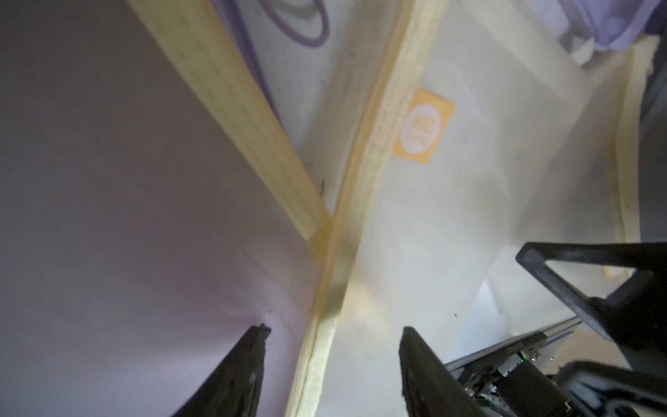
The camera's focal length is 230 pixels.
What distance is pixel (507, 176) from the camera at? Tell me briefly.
About 132 mm.
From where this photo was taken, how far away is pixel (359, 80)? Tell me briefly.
Pixel (359, 80) sits about 83 mm away.
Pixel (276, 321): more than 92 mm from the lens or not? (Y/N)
Y.
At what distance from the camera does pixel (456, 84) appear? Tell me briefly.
It's 92 mm away.
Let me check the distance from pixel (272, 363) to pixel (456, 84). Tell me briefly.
It comes to 159 mm.
